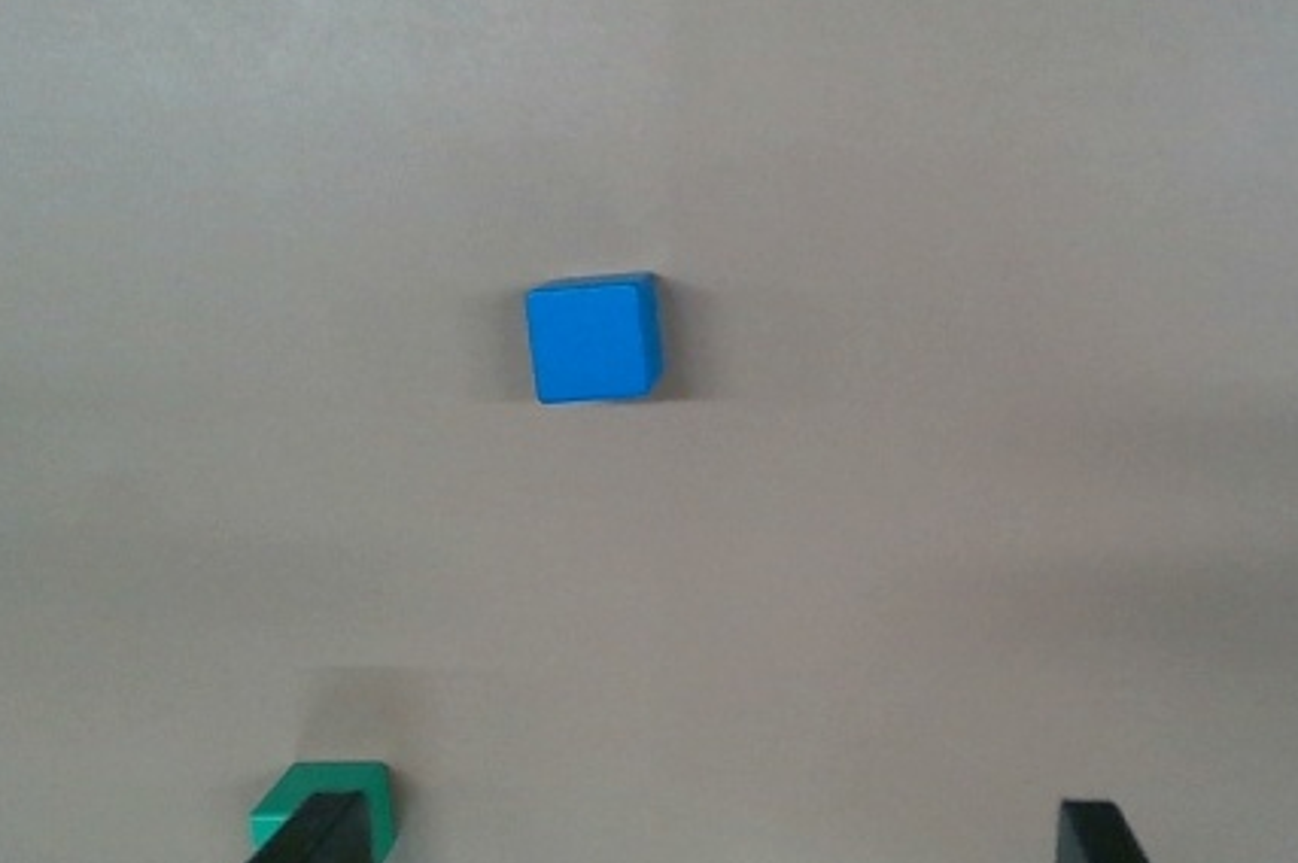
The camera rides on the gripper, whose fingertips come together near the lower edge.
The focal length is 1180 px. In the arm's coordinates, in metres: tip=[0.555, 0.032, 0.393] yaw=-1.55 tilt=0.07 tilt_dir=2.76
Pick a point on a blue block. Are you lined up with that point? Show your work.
Blue block: pixel (591, 323)
Going straight down, the gripper lands at: (797, 374)
Error right in the picture ≈ -0.085 m
Error up in the picture ≈ 0.032 m
Picture right, in the arm's axes = (cos(yaw), sin(yaw)) = (cos(-1.55), sin(-1.55)) = (0.021, -1.000)
Picture up, in the arm's axes = (-sin(yaw), cos(yaw)) = (1.000, 0.021)
Move = error right × picture right + error up × picture up = -0.085 × (0.021, -1.000) + 0.032 × (1.000, 0.021) = (0.030, 0.086) m
Goal = tip + move = (0.555, 0.032) + (0.030, 0.086) = (0.585, 0.118) m
Distance to move = √(0.030² + 0.086²) = 0.091 m
Lined up (within 0.02 m)? 0.091 ≥ 0.02, so no
